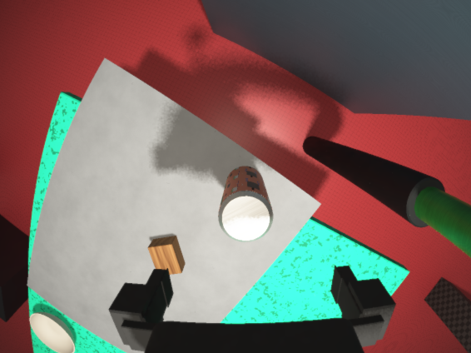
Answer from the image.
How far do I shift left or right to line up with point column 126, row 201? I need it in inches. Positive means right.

-8

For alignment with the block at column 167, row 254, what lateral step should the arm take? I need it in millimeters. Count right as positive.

-124

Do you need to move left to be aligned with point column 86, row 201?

Yep

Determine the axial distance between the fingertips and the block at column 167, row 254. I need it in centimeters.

19

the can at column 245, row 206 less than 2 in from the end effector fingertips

Nope

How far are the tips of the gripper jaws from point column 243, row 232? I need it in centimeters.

9

